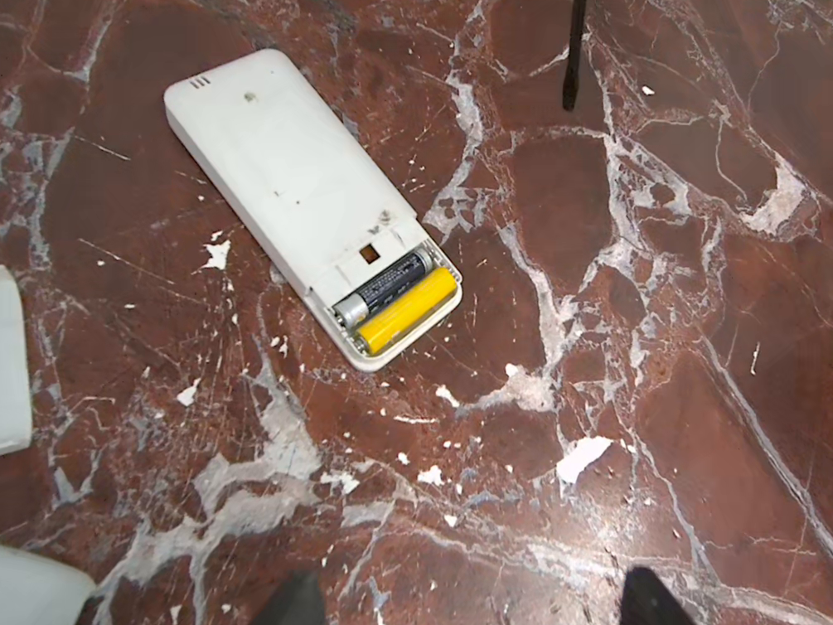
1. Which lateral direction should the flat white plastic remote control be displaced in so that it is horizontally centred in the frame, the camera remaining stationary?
right
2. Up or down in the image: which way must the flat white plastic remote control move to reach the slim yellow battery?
down
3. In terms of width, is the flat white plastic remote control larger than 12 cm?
nope
